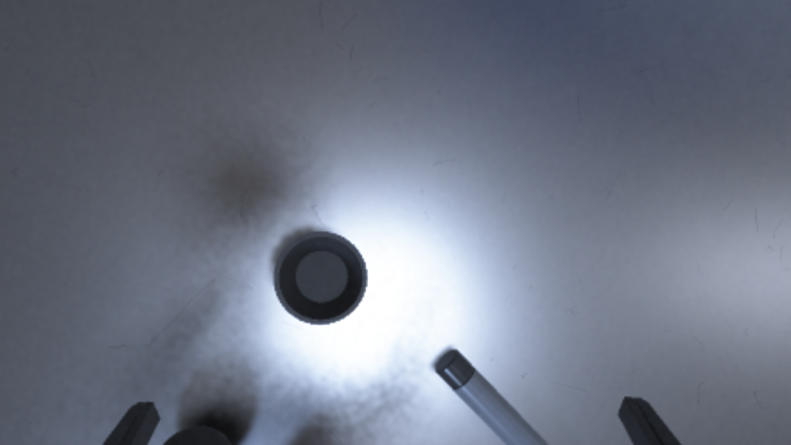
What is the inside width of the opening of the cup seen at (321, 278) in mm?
41
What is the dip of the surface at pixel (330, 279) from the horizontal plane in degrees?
0
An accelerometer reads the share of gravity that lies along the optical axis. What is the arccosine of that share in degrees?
10
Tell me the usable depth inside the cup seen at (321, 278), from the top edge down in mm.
34
